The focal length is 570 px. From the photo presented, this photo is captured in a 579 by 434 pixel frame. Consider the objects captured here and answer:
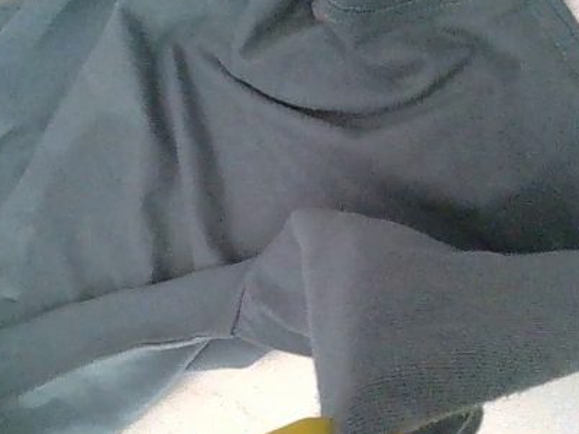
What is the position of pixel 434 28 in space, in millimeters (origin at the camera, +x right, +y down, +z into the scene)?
(61, -79, 239)

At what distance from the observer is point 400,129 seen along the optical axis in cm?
25.3

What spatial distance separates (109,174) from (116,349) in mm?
105

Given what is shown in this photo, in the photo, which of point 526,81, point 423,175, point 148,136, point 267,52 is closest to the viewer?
point 526,81

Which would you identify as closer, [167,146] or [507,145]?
[507,145]

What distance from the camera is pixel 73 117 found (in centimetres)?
36.0

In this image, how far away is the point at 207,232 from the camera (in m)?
0.31

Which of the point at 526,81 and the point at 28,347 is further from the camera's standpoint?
the point at 28,347

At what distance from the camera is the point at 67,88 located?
1.208ft

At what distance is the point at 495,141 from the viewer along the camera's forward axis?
23.3 centimetres

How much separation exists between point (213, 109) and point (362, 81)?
3.52 inches

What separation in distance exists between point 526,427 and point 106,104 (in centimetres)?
28.2

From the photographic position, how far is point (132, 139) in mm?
333

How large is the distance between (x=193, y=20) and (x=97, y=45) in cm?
6.6

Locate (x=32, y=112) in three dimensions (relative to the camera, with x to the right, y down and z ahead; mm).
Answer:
(-167, -68, 387)

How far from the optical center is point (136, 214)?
34.0cm

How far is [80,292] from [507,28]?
29.9 cm

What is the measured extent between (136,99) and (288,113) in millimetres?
96

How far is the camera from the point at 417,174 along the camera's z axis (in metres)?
0.25

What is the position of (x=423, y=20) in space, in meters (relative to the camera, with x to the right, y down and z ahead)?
(0.057, -0.083, 0.240)

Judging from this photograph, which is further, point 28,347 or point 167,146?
point 28,347

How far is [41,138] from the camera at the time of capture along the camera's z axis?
38.8cm

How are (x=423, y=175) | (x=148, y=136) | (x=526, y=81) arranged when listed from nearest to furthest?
(x=526, y=81) → (x=423, y=175) → (x=148, y=136)
